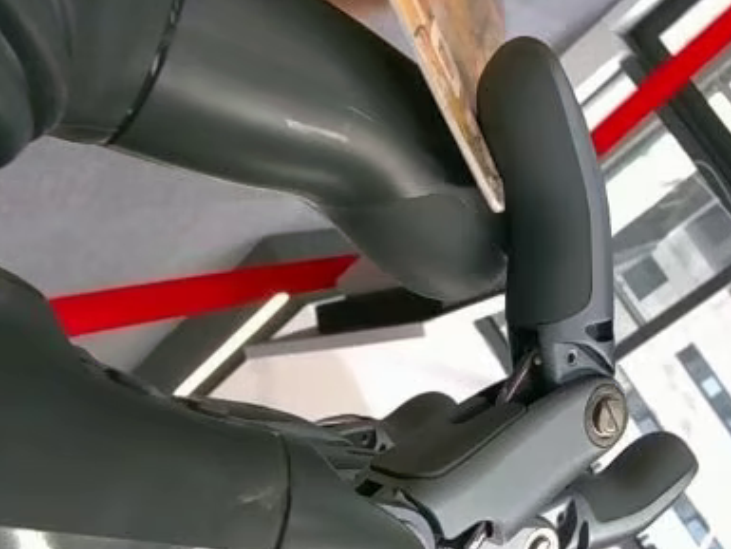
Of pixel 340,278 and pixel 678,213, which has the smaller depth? pixel 340,278
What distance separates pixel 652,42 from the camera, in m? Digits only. 3.48
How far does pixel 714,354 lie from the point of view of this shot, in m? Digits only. 3.54
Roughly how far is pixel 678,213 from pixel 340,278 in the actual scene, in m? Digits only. 2.76
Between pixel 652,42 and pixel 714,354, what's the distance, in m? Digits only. 1.45
